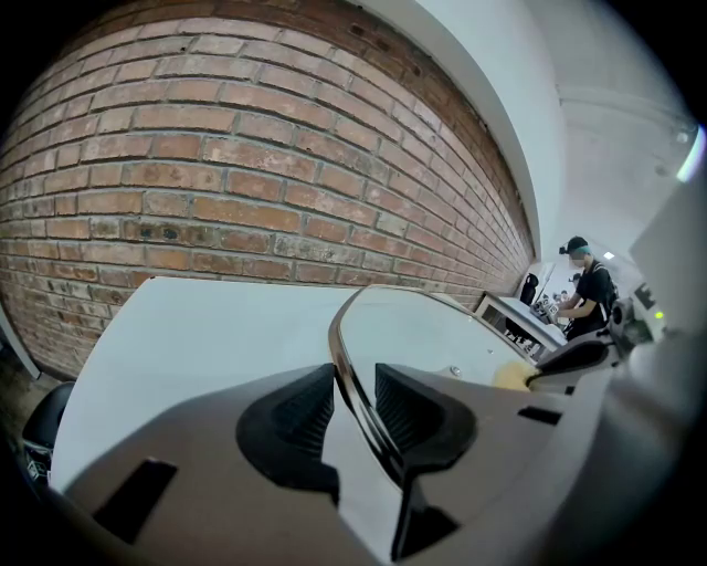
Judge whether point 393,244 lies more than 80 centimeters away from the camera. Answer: Nope
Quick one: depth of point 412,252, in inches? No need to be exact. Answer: Point 412,252 sits about 22 inches away.
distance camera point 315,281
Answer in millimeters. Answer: Somewhere near 448 millimeters.
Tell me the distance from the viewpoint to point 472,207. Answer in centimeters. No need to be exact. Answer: Maybe 59 centimeters.
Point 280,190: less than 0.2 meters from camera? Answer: Nope
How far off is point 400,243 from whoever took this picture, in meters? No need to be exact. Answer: 0.52 meters.
